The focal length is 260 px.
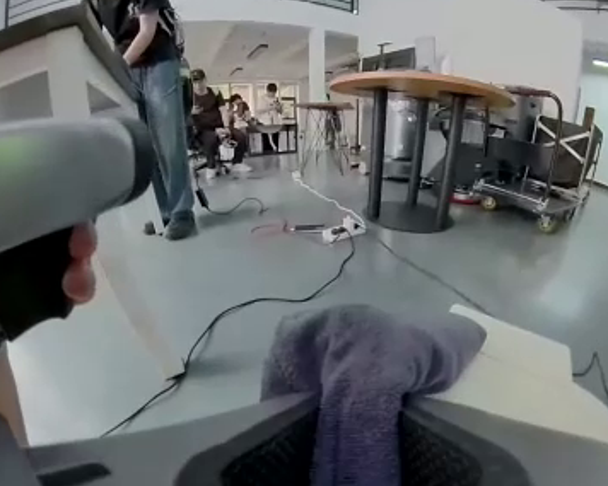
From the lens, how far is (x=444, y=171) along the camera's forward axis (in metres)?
1.204

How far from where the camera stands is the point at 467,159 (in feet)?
5.140

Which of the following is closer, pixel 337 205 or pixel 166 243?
pixel 166 243

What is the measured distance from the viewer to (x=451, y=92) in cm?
99.4

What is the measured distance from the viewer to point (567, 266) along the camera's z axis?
0.838m

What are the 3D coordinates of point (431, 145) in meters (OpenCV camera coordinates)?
(0.970, -0.790, 1.812)

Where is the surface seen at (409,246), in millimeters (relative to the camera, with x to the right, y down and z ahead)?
(486, 11, 1130)

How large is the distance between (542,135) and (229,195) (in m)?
2.719

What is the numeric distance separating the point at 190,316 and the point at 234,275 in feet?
0.836

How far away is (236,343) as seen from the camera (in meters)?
0.682

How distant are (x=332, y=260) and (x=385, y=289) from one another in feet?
0.938

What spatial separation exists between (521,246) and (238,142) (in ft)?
10.057

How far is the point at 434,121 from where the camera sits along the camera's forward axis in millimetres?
1716

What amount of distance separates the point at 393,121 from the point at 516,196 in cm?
135.3

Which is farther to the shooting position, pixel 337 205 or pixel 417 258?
pixel 337 205

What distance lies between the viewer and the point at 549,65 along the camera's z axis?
1.681 m

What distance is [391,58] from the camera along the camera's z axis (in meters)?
3.319

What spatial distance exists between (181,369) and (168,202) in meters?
1.174

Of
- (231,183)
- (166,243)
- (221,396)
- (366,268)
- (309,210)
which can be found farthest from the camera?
(231,183)

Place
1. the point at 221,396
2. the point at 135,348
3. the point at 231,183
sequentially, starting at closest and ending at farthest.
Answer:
the point at 221,396 < the point at 135,348 < the point at 231,183

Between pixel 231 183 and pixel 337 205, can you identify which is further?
pixel 231 183

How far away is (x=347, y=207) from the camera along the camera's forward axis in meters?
1.702

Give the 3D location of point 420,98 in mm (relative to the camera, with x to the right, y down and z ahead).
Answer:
(648, -869, 1311)
